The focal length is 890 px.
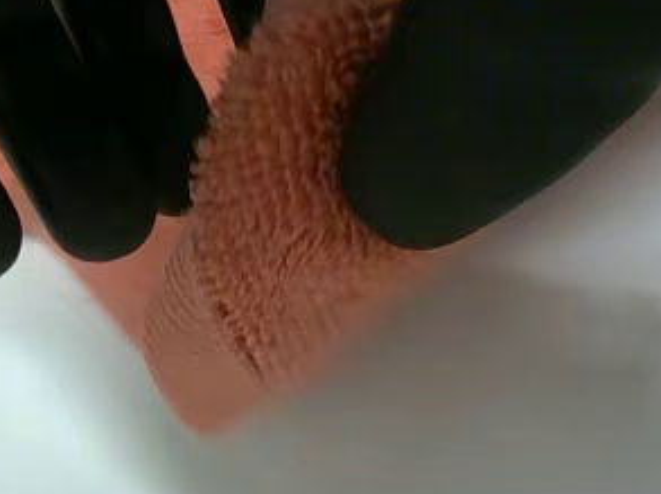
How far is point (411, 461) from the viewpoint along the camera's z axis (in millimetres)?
168

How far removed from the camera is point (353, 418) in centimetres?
17.8

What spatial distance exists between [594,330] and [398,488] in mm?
45

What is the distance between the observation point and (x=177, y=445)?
19.9 centimetres

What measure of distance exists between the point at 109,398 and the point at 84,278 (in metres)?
0.041

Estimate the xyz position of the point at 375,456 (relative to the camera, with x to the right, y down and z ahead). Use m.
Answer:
(0.008, 0.040, 0.172)

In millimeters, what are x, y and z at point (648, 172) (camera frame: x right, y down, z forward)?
(56, -13, 170)

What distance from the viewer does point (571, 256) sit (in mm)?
171

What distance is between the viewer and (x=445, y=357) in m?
0.173

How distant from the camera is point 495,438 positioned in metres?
0.162

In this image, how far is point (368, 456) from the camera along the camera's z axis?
173mm

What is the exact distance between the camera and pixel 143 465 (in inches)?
7.95

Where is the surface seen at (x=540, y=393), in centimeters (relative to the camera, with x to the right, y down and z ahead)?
(3.6, 2.6, 16.1)

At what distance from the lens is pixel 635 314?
6.31 inches
